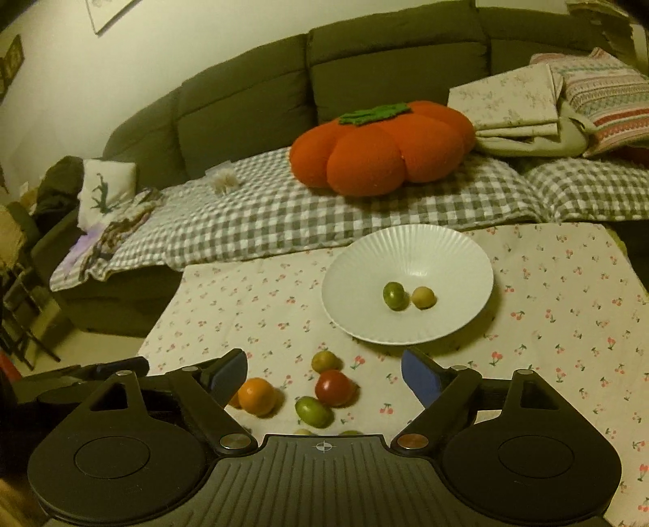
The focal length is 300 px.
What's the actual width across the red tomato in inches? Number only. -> 1.5
